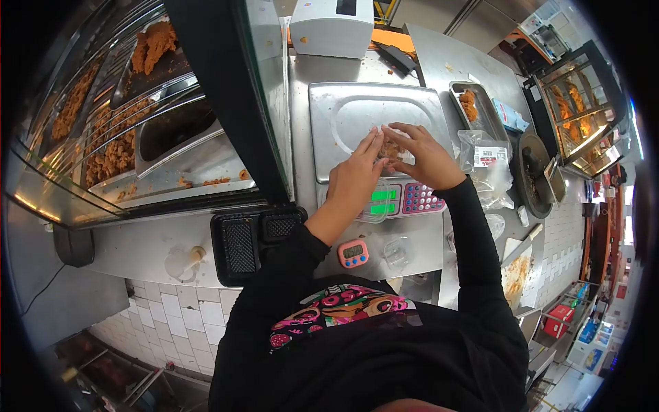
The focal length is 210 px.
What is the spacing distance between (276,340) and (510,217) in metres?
0.824

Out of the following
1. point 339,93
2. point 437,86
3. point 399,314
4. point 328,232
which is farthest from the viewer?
point 437,86

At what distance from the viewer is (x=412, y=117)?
1.351ft

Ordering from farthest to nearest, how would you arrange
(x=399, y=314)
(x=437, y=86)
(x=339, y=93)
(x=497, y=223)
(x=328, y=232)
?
(x=437, y=86), (x=497, y=223), (x=339, y=93), (x=328, y=232), (x=399, y=314)

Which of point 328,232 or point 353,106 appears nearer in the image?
point 328,232

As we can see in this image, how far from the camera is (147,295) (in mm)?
1094

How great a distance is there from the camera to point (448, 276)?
20.68 inches

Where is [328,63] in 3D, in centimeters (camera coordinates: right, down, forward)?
(0.7, -45.4, 52.7)

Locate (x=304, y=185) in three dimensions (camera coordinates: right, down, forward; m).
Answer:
(-0.062, -0.078, 0.604)

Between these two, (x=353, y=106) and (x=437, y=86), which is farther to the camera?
(x=437, y=86)

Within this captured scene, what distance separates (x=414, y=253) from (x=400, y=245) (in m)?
0.047

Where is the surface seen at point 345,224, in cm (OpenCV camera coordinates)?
(2.9, 1.8, 31.8)

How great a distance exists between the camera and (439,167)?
279mm

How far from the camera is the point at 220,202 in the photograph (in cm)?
34.5

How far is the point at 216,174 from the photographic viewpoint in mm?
361

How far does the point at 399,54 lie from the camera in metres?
0.483

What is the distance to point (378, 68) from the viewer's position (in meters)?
0.517

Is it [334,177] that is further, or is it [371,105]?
[371,105]

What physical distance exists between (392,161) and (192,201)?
384mm

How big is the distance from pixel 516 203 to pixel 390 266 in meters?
0.570

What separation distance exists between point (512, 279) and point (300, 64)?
1.057 metres

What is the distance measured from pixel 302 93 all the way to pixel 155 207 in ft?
1.516

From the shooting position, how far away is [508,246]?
0.533 metres
